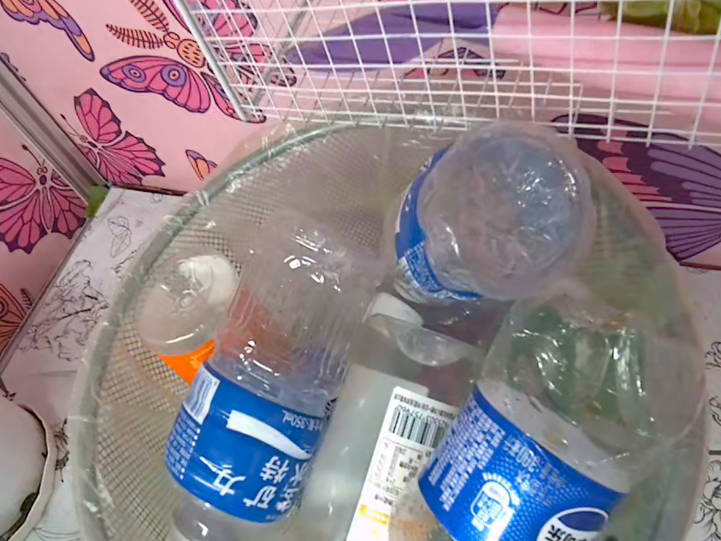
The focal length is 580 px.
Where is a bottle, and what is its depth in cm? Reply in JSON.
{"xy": [246, 434], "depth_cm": 23.7}
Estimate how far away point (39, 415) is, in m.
0.628
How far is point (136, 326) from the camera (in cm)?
29.8
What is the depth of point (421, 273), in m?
0.241
